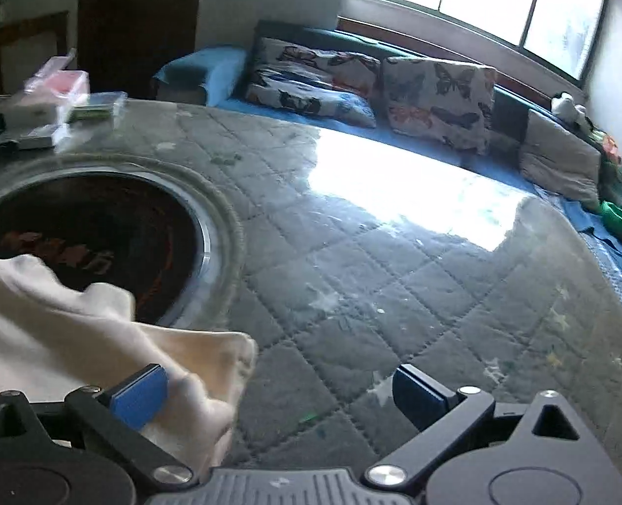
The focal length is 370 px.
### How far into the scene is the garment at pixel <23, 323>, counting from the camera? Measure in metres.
0.159 metres, roughly.

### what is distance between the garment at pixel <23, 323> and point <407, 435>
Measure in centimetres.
22.7 centimetres

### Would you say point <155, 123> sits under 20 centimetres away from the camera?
No.

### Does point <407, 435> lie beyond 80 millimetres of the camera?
Yes.

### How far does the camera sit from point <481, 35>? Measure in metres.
2.098 metres.

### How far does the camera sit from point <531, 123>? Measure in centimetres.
It's 173.0 centimetres away.

